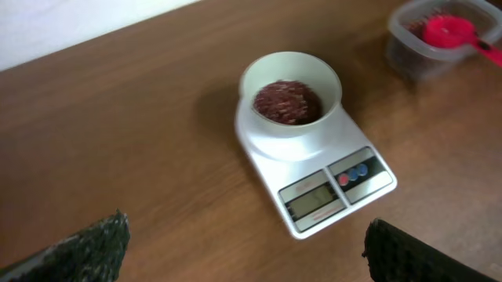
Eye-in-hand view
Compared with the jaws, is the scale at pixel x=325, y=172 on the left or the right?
It's right for the scale at pixel x=325, y=172.
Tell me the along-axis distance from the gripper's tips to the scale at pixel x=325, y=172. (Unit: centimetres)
Looks like 20 cm.
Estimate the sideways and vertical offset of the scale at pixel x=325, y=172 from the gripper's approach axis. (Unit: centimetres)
Move the gripper 9 cm to the right and 11 cm down.
